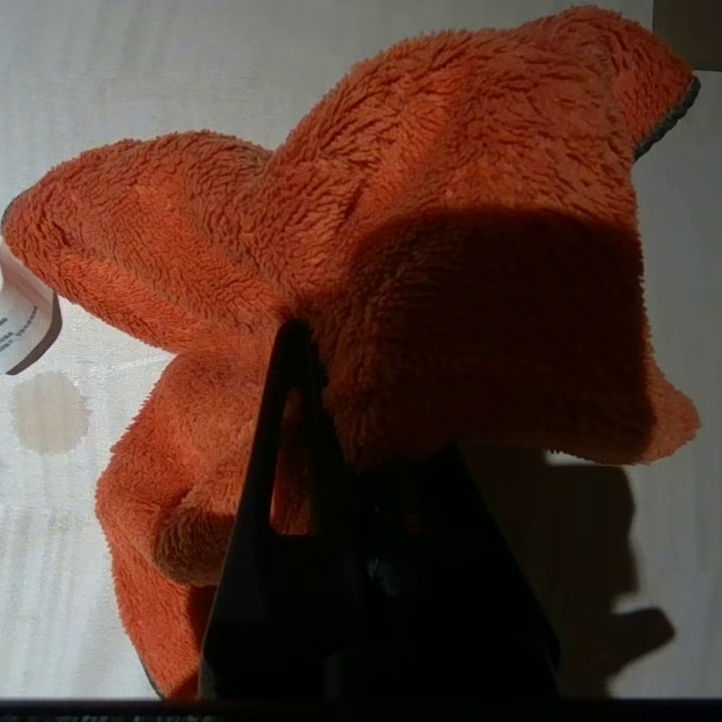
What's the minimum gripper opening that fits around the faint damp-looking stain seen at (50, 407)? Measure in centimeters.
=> 2.4 cm
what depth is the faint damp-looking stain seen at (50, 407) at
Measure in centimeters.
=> 19.9 cm
